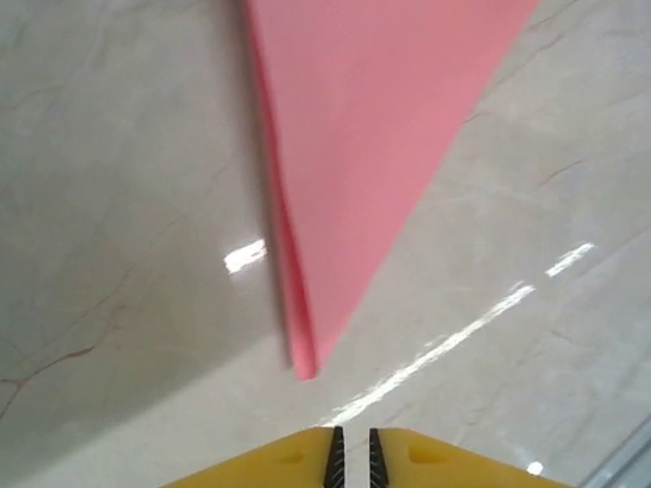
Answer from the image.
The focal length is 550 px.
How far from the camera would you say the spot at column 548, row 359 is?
Roughly 17.1 cm from the viewpoint.
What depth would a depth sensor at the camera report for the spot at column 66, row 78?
About 8.3 cm.
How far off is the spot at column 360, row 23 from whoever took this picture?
Looks like 10.5 cm.
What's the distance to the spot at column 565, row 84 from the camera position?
That's 13.9 cm.
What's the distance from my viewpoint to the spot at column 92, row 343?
Somewhere near 9.6 cm.
